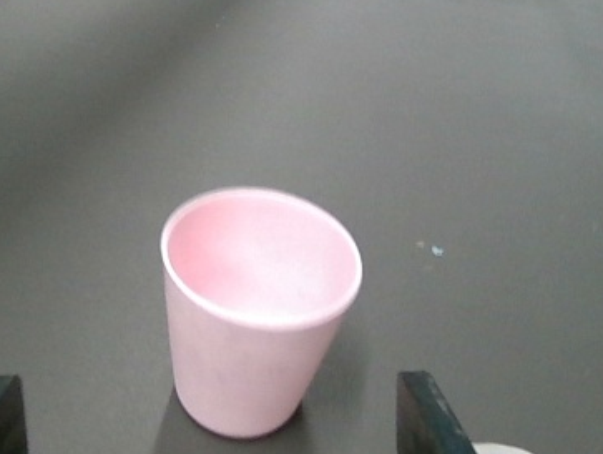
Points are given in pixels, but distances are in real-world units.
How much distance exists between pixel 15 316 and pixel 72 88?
233 mm

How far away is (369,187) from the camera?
44.0 cm

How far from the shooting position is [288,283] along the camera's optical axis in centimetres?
28.6

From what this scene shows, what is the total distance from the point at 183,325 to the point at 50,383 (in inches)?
3.29

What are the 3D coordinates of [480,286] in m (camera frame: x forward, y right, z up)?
(0.380, 0.102, -0.033)

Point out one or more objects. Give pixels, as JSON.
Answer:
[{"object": "cup", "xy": [259, 308]}]

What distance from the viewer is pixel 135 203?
0.38 metres

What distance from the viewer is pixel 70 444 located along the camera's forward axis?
0.843 feet

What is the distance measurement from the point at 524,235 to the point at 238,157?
19.4 cm

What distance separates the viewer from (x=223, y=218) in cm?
27.3

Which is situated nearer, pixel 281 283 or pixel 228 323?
pixel 228 323

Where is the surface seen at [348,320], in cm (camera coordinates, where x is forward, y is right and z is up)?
(34.0, 2.3, -4.7)

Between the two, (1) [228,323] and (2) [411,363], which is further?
(2) [411,363]

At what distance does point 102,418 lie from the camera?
0.27m

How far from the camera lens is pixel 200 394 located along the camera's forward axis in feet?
0.84

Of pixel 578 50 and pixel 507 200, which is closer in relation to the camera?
pixel 507 200

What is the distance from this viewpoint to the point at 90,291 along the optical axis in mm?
321

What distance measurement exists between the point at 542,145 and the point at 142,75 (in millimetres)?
330
